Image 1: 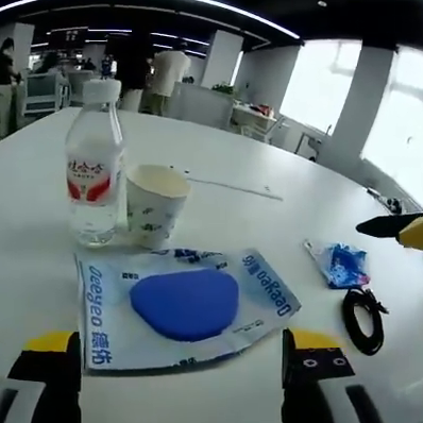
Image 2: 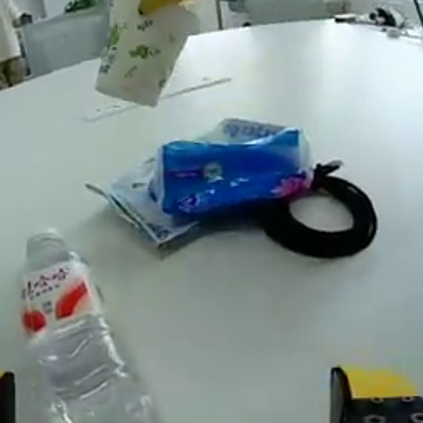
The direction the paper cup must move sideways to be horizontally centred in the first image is right.
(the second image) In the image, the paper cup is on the left.
